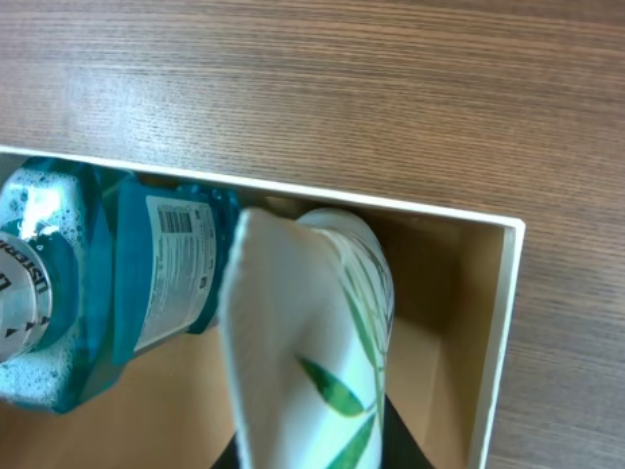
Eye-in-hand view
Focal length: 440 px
Q1. What is the depth value of the spot at pixel (524, 245)? (in millimeters) Return JSON.
A1. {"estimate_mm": 226}

Q2. camera to the spot at pixel (345, 111) distance pls
(in millimeters) Return JSON.
A2. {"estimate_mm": 241}

Q3. How distant is the spot at pixel (96, 241) from the spot at pixel (345, 111)? (in millimeters) Return JSON.
A3. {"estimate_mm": 157}

Q4. For this image, determine the depth of the spot at pixel (115, 206). (in millimeters) Return JSON.
A4. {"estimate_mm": 133}

Q5. The spot at pixel (111, 422) and the spot at pixel (96, 241): which of them is farther from the lens? Return JSON.
A5. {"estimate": "spot at pixel (111, 422)"}

